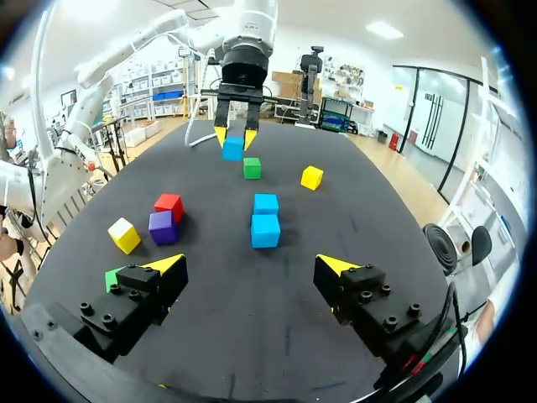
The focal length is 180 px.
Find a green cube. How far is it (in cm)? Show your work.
Pixel: (252, 168)
Edge pixels: (252, 157), (252, 179)
Size in pixels = 179 - 157 = 22 px
True size ≈ 4.2 cm
Depth = focal length · true size / size in pixels = 180 · 4.2 / 22 = 34.4 cm
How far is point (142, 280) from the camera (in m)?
0.057
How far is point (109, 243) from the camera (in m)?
0.181
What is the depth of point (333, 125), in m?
3.726
